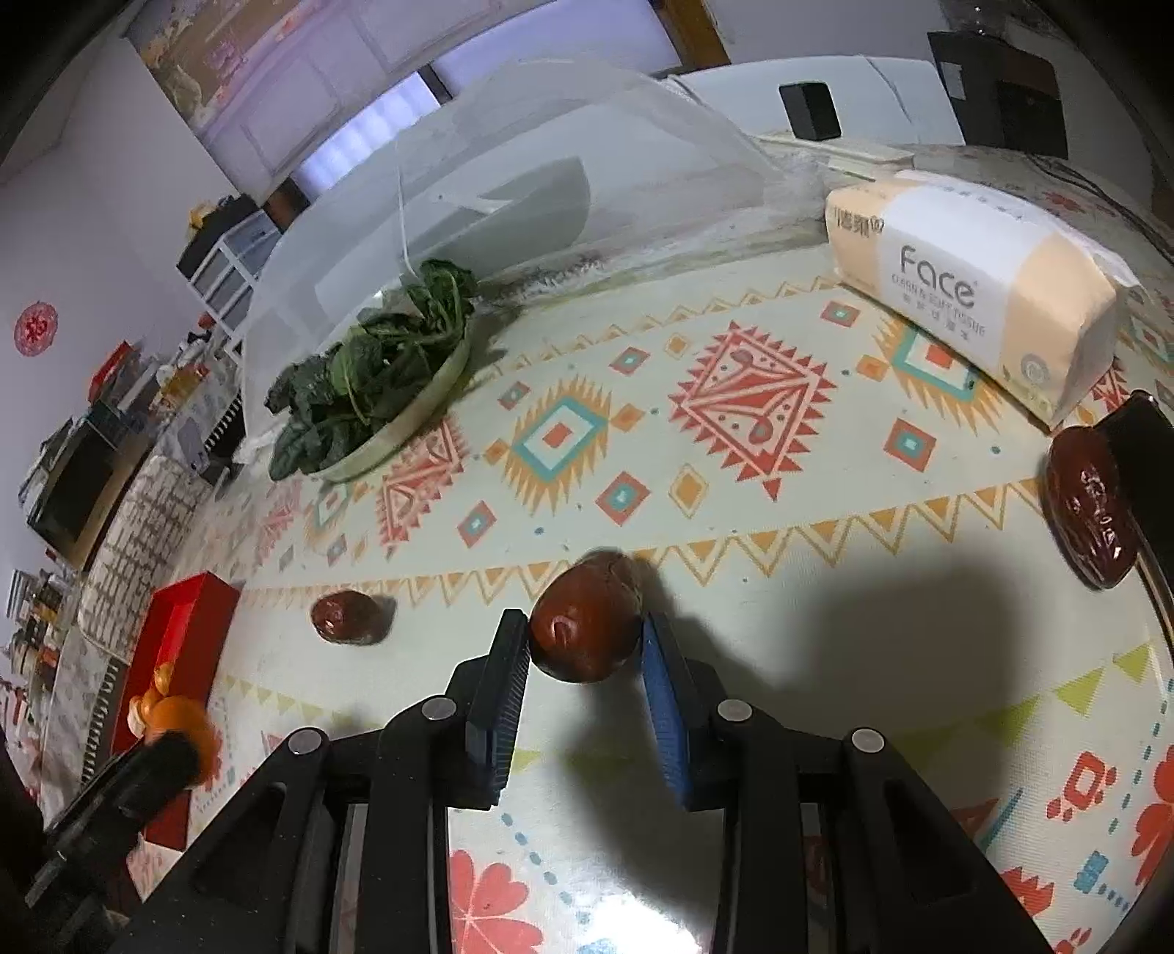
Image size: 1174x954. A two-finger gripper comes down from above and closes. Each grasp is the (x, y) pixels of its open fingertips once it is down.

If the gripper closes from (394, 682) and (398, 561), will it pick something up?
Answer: No

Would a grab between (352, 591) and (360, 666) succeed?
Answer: Yes

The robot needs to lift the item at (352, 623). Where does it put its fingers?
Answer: [[350, 670], [361, 590]]

